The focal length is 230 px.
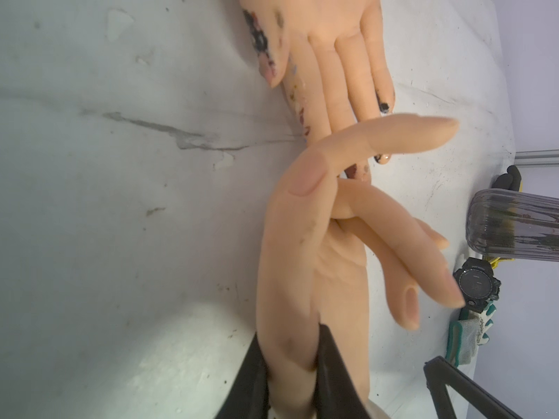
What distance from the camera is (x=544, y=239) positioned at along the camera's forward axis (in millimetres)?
310

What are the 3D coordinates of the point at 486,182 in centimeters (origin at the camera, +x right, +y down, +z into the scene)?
(39.7, -4.9, 42.6)

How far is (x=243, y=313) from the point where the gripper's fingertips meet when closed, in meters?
0.04

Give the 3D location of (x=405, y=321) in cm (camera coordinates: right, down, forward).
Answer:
(4.5, 3.8, 8.3)

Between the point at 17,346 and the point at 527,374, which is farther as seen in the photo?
the point at 527,374

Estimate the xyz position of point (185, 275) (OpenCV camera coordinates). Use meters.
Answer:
(-0.040, 0.026, 0.104)

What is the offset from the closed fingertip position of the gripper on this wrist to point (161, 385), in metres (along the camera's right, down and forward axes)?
(-0.055, 0.020, 0.007)

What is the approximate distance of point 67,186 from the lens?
79 millimetres

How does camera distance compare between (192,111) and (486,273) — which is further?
(486,273)

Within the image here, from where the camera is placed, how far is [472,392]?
0.16 meters

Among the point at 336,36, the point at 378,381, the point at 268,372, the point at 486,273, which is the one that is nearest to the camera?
the point at 268,372

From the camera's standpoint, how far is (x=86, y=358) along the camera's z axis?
0.09m

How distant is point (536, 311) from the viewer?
51.8cm

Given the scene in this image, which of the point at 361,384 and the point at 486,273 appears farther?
the point at 486,273

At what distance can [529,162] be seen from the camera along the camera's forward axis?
614mm

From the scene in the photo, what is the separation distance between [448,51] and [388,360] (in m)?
0.32

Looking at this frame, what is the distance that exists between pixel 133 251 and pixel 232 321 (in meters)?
0.06

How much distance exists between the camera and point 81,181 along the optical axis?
81mm

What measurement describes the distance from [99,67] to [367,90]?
0.12 metres

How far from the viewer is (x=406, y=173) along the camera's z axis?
0.22 meters

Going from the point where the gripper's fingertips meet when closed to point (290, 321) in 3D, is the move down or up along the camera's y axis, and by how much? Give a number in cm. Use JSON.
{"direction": "up", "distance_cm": 1.9}

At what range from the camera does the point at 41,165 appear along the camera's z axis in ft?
0.25

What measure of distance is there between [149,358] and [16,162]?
0.254 feet

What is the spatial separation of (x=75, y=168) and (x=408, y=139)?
0.348ft

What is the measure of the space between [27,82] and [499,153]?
682 mm

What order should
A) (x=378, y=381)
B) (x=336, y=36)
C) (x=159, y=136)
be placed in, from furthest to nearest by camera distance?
1. (x=378, y=381)
2. (x=336, y=36)
3. (x=159, y=136)

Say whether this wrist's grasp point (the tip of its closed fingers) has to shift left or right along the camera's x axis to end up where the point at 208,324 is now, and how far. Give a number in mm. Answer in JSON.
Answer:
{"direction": "left", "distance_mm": 39}
